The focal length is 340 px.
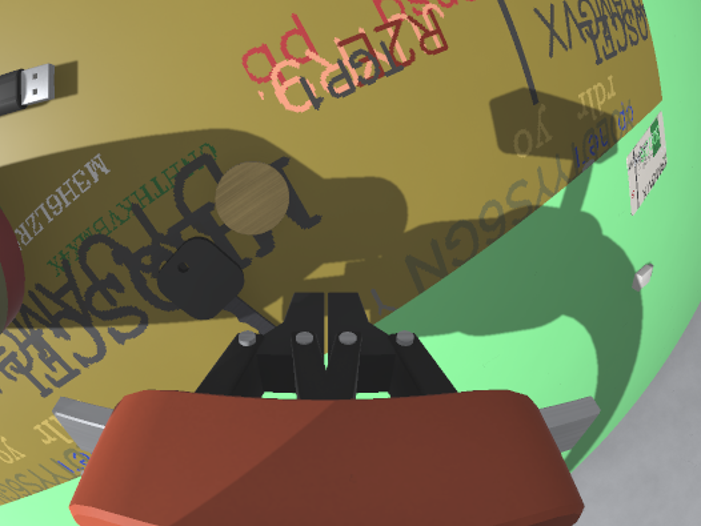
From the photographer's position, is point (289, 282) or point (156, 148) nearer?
point (156, 148)

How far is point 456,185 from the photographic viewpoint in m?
0.14

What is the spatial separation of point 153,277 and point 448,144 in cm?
12.6

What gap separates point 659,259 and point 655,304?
0.08 meters

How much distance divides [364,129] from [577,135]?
0.433 feet

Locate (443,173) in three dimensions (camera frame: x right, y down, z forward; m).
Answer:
(0.038, -0.036, 0.135)

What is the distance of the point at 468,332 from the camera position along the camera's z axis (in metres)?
0.18

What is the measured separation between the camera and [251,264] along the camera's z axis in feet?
0.40

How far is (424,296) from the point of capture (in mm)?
156

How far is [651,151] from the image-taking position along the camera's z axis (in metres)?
0.19

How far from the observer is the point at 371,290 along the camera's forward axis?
0.14m

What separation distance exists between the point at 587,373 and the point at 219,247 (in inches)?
13.75

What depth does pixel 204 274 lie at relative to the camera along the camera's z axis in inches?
4.50

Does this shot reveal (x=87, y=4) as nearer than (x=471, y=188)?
Yes

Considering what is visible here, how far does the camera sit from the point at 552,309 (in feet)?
0.67

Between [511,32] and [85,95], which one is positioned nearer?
[85,95]

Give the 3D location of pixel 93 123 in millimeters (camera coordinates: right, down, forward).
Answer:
(-84, -45, 84)
